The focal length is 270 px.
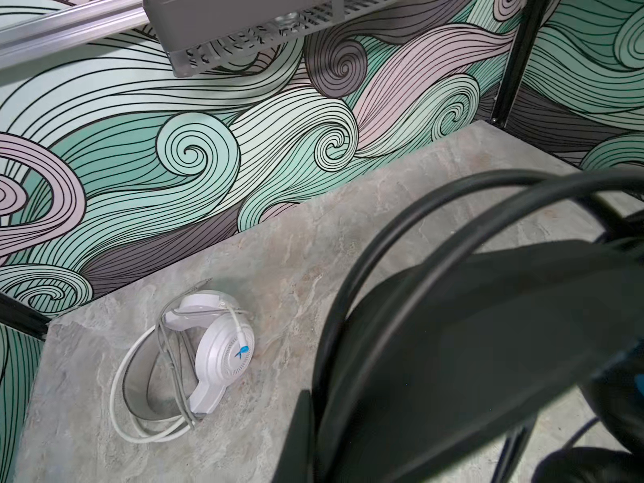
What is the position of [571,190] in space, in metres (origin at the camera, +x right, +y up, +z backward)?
(0.063, 0.012, -0.069)

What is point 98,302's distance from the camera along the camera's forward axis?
1.858 feet

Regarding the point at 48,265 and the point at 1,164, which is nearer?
the point at 1,164

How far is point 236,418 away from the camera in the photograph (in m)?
0.39

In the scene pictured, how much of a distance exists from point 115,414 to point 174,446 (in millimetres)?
120

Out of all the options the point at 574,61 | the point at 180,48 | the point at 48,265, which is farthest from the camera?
the point at 574,61

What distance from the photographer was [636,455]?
117 mm

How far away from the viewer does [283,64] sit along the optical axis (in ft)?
1.59

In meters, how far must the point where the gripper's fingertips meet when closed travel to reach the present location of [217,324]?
0.32

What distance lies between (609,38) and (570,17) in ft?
0.28

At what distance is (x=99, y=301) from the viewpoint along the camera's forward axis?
0.57 m

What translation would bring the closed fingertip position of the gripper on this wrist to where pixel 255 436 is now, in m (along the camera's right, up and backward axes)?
(-0.091, -0.202, -0.278)

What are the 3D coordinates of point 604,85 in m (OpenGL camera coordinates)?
(0.562, 0.290, -0.552)

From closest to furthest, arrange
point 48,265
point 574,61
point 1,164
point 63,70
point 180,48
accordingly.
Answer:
1. point 180,48
2. point 63,70
3. point 1,164
4. point 48,265
5. point 574,61

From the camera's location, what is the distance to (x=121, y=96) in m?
0.42

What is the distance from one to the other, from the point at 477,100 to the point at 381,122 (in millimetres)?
291

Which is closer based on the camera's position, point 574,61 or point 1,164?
point 1,164

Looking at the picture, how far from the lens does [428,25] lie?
0.55m

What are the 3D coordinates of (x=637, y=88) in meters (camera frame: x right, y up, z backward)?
(0.583, 0.264, -0.514)

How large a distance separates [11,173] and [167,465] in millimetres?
472

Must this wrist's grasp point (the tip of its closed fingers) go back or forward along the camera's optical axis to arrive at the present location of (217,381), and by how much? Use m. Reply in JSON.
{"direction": "forward", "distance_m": 0.276}

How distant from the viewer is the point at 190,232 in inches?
23.74

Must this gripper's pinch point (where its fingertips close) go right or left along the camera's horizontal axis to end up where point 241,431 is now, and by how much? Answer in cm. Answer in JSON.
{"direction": "left", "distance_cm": 11.2}

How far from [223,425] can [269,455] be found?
80 mm

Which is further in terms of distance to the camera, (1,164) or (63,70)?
(1,164)

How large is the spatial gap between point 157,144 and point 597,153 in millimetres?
903

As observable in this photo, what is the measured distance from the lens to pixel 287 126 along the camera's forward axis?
0.56 metres
